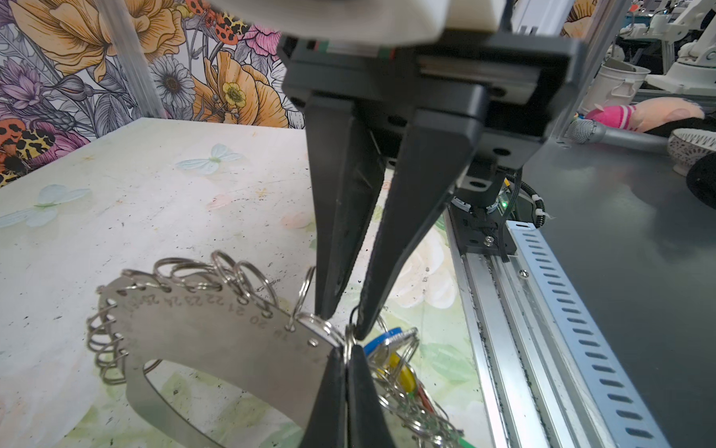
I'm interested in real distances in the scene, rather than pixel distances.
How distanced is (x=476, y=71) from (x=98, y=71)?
83.9 centimetres

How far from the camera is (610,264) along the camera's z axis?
348mm

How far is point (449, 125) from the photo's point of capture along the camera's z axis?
0.078m

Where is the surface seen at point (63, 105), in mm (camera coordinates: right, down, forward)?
(-604, -227, 510)

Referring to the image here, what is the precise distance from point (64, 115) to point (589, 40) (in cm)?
105.8

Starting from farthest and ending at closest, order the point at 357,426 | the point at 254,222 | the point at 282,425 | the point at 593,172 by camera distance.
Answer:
the point at 593,172, the point at 254,222, the point at 282,425, the point at 357,426

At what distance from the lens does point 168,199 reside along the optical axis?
0.404 metres

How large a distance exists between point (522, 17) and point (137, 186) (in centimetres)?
58.0

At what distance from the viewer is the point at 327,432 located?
2.46 inches

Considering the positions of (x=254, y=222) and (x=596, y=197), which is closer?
(x=254, y=222)

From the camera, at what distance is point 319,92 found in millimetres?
90

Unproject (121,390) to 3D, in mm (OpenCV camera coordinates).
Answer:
(-194, 127, 217)

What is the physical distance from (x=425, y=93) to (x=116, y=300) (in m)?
0.128

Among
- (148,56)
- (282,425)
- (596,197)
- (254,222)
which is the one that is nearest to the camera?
(282,425)

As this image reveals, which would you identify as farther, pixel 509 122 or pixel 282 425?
pixel 282 425

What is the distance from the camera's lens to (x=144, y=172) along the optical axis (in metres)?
0.457

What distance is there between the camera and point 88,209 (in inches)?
14.93

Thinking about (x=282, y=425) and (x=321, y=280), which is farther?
(x=282, y=425)

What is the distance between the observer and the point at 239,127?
0.612 m

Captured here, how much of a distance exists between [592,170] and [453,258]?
1.268ft

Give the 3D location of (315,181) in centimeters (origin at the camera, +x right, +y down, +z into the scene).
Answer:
(-1.5, -1.4, 9.4)

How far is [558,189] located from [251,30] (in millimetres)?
687

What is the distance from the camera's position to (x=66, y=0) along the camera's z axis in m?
0.486
